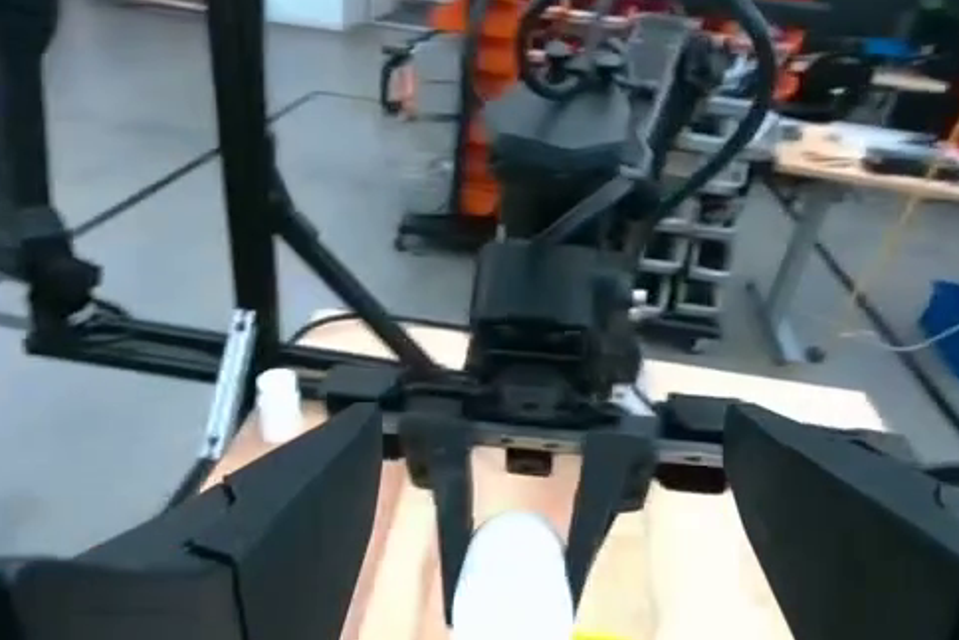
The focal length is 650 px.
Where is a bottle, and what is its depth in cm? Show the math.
Pixel: (512, 573)
Edges: (456, 591), (569, 591)
Size in the image = 569 - 456 = 113 px
True size ≈ 3.6 cm
Distance from the camera = focal length × true size / size in the image = 650 × 3.6 / 113 = 20.7 cm
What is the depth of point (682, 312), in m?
2.327
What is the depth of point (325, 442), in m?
0.088
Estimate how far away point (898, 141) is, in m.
2.186
